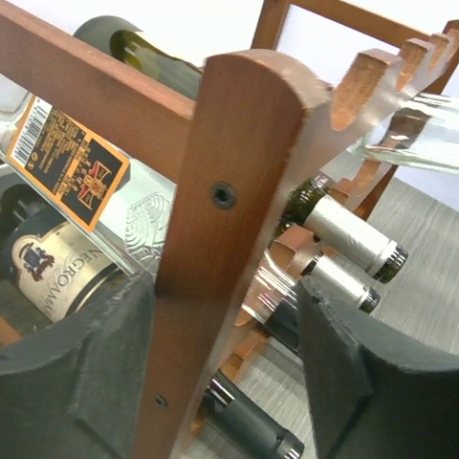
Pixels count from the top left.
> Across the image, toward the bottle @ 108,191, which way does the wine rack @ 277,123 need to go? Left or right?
left
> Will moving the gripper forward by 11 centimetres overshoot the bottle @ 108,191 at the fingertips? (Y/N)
Y
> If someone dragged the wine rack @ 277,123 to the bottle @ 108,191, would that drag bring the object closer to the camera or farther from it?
farther
